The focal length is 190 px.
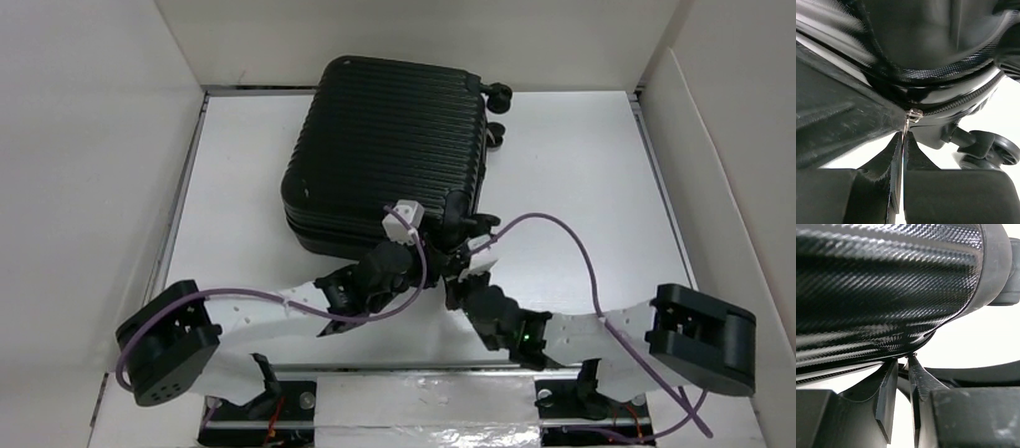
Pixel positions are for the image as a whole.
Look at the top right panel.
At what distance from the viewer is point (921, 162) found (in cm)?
8.6

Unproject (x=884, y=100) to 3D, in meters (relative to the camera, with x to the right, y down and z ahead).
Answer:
(-0.013, -0.007, 0.104)

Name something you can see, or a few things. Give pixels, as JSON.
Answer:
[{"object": "wheel", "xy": [1004, 151]}]

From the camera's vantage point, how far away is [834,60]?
8.9 centimetres

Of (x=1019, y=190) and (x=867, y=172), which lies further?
(x=1019, y=190)

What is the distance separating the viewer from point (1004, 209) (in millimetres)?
29

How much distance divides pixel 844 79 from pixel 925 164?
0.056 m

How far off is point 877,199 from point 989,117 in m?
0.217

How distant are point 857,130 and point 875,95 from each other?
0.021 m

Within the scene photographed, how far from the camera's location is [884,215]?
6.2 cm

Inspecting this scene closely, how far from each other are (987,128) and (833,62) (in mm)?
200

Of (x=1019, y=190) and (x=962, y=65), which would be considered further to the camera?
(x=1019, y=190)

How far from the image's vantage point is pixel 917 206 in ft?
0.097

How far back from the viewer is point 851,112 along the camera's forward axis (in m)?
0.097

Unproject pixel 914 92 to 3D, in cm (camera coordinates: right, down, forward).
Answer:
(0.4, -1.1, 10.7)

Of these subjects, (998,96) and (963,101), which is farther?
(998,96)

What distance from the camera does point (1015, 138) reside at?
8.60 inches

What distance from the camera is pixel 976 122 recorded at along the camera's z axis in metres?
0.235
